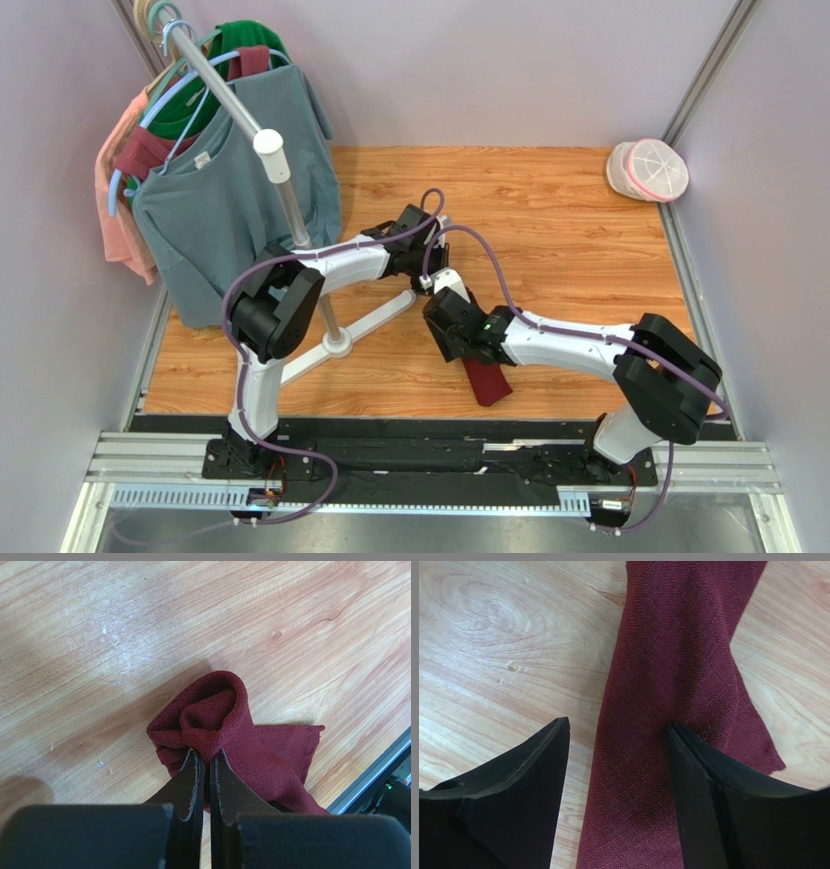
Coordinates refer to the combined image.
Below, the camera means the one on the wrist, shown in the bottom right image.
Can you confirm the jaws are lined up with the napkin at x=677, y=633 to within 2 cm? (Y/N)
N.

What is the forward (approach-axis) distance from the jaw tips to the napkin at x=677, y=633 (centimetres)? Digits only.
3.4

